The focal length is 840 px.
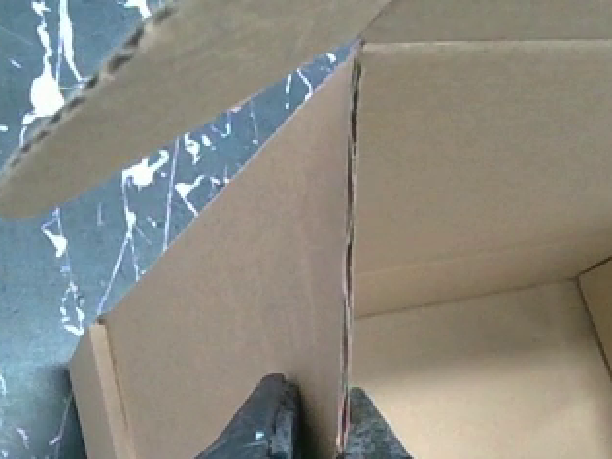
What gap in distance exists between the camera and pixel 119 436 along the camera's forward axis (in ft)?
0.866

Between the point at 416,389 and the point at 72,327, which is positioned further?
the point at 416,389

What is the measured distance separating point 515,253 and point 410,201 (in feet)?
0.411

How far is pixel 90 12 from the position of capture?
37.1 cm

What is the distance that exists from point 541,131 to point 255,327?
0.242 feet

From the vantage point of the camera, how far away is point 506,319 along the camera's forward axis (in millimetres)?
400

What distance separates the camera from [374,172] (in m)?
0.172

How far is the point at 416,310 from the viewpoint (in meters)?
0.378

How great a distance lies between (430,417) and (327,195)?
256mm

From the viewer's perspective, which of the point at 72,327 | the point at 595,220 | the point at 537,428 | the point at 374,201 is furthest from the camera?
the point at 537,428

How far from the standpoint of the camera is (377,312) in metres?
0.358

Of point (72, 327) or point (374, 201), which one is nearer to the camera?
point (374, 201)

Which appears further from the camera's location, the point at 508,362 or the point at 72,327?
the point at 508,362

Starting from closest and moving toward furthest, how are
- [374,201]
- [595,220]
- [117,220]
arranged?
[374,201] → [595,220] → [117,220]

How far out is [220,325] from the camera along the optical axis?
17.5cm

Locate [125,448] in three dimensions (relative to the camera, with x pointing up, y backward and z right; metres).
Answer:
(-0.069, -0.263, -0.057)

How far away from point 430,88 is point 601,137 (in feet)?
0.242

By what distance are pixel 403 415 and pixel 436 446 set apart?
0.067ft

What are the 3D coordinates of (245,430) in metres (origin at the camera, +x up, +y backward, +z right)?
(-0.028, -0.117, -0.008)

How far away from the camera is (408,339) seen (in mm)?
371

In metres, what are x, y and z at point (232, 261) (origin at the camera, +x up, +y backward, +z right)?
(-0.007, -0.167, -0.014)

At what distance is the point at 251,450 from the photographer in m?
0.107
